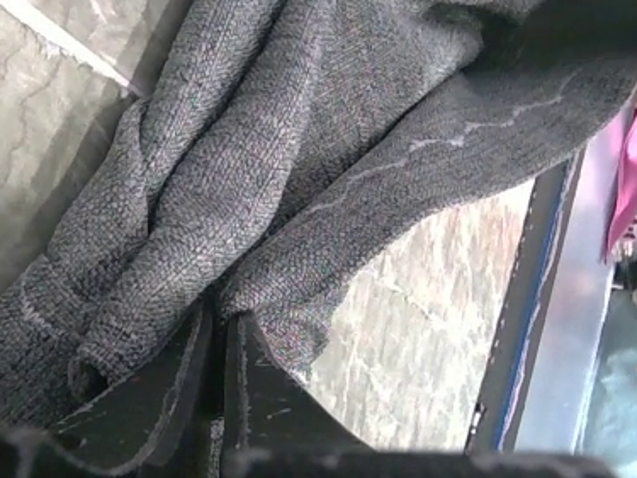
Query: For the spot at pixel (406, 138) and the spot at pixel (566, 240), whose distance to the camera is larger?
A: the spot at pixel (566, 240)
B: the spot at pixel (406, 138)
Result: A
Query: Report the depth value at the spot at pixel (474, 395).
A: 63.7 centimetres
B: 41.4 centimetres
Result: B
Query: depth from camera for the spot at pixel (274, 315)
A: 14.8 centimetres
B: 9.0 centimetres
C: 5.4 centimetres
Result: A
Query: please estimate depth for the spot at pixel (172, 320)
A: 23.5 centimetres
B: 12.6 centimetres
Result: B
Query: What's the camera's distance to the spot at pixel (316, 237)?
A: 7.6 centimetres
B: 15.3 centimetres
C: 30.7 centimetres
Result: B
